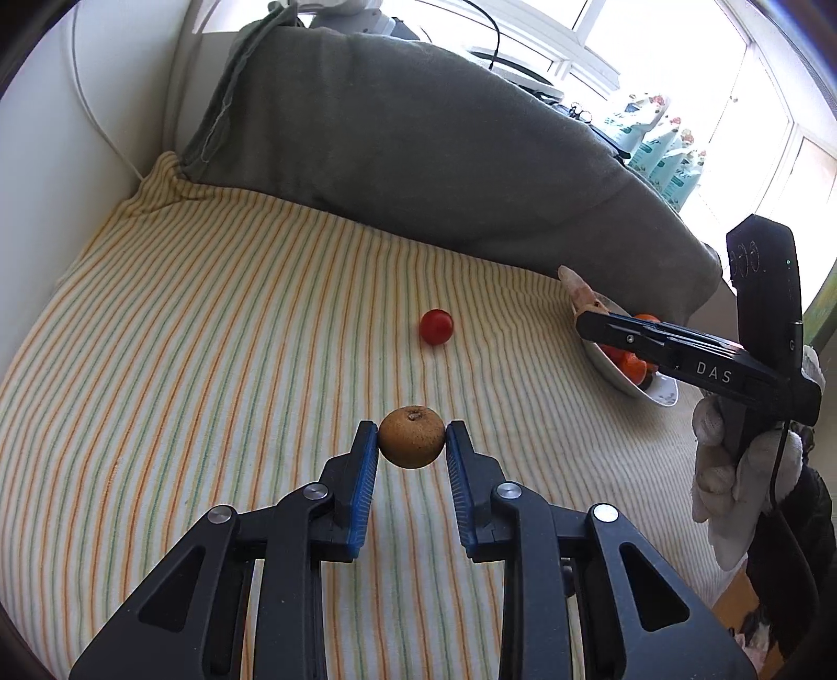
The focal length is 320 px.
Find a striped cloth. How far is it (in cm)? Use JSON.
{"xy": [219, 341], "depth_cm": 16.6}
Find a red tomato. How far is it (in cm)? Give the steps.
Position in the image: (437, 324)
Opposite edges: (436, 308), (436, 344)
Apparent span = 344 − 308 = 36 px
True span ≈ 2.5 cm
Distance = focal length × true span / apparent span = 320 × 2.5 / 36 = 22.2 cm
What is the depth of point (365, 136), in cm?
24.1
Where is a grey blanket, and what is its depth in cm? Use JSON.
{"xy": [402, 138], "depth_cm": 24.3}
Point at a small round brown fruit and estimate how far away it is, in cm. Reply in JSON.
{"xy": [411, 435], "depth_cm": 10.7}
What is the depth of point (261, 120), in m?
0.22
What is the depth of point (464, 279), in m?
0.31
